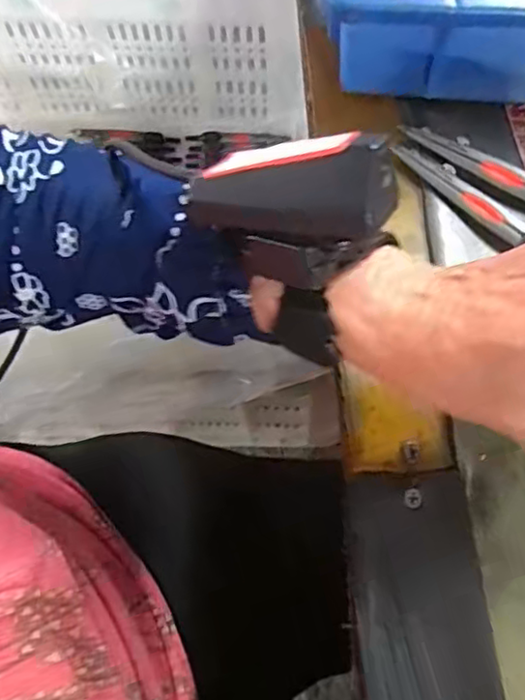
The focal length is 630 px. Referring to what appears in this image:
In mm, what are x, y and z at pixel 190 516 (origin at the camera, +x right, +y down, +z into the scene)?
(-42, 100, 421)

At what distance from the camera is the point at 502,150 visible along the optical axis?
34.3cm

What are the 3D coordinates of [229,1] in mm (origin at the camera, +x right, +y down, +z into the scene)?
(-31, -355, 599)

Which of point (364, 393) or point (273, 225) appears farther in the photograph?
point (364, 393)

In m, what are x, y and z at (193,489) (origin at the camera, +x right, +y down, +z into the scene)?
(-0.041, 0.086, 0.430)

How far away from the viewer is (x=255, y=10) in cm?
60.8

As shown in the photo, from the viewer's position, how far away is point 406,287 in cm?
22.3

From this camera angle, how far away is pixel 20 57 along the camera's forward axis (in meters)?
0.680

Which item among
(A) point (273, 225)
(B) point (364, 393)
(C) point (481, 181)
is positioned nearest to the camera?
(A) point (273, 225)

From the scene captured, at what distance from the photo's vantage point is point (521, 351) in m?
0.196

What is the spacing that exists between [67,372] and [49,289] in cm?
29.0

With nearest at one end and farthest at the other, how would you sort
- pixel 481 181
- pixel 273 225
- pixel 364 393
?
pixel 273 225 < pixel 364 393 < pixel 481 181

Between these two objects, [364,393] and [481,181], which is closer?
[364,393]

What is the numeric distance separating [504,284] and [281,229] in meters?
0.080

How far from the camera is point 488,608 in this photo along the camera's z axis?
0.255 metres

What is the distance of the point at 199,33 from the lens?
2.086 ft

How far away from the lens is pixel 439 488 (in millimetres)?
267

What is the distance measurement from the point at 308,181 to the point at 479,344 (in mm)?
78

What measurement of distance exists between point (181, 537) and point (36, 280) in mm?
209

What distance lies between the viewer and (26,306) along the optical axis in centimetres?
28.8

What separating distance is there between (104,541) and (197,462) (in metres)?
0.088

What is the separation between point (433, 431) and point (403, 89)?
7.94 inches
